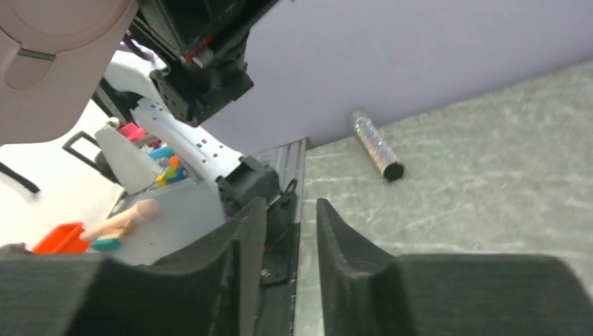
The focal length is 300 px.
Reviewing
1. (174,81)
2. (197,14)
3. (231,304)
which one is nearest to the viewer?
(231,304)

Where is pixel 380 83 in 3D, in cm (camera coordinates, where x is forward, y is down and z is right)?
(66.0, -18.0, 17.1)

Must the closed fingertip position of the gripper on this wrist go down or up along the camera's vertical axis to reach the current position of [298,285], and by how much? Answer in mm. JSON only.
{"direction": "down", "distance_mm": 153}

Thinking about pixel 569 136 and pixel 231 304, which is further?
pixel 569 136

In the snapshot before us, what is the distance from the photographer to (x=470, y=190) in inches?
17.64

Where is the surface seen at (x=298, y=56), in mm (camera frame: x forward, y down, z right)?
(634, -230, -8)

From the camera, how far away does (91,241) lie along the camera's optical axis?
75.8 cm

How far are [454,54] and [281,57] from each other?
0.357 m

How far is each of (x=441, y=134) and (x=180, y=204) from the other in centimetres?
61.2

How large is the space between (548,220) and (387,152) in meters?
0.245

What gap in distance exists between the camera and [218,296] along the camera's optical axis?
65 millimetres

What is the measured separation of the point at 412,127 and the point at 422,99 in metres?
0.092

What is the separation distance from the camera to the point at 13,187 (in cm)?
209.6

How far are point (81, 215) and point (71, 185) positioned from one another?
0.258m

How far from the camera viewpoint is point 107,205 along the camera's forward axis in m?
2.692

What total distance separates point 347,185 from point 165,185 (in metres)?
0.568

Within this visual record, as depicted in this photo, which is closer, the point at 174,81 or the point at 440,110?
the point at 174,81

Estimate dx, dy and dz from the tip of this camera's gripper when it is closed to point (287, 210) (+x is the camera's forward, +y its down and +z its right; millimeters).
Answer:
(411, 62, -21)

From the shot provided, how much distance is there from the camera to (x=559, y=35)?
58.9 centimetres

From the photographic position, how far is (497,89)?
2.143 ft

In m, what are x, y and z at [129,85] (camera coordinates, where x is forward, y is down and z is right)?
(0.414, -0.111, -0.237)

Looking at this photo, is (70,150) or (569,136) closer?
(569,136)

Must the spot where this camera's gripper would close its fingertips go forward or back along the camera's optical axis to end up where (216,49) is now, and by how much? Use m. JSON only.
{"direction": "forward", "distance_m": 0.022}

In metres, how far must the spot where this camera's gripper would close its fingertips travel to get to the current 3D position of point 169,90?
0.202

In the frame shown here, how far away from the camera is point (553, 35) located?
0.589 m

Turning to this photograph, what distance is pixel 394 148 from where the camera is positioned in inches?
23.44

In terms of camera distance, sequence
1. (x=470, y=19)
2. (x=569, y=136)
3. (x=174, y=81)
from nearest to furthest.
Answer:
(x=174, y=81), (x=569, y=136), (x=470, y=19)
